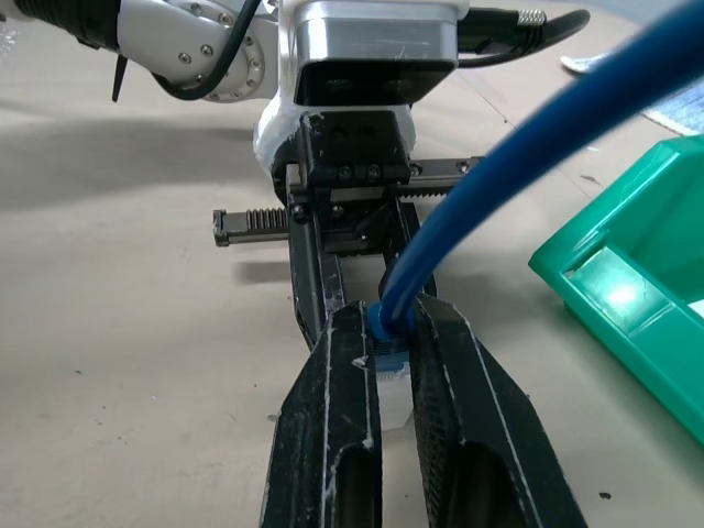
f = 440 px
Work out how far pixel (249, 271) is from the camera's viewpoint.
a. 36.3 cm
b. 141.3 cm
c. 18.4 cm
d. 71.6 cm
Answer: c. 18.4 cm
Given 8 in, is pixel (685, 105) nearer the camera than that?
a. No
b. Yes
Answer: a. No
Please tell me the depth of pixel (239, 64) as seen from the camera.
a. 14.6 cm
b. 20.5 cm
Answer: b. 20.5 cm
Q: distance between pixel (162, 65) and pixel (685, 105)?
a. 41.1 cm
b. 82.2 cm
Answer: a. 41.1 cm
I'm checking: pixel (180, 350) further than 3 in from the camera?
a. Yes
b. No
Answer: a. Yes
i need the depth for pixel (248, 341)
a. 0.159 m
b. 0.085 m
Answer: a. 0.159 m
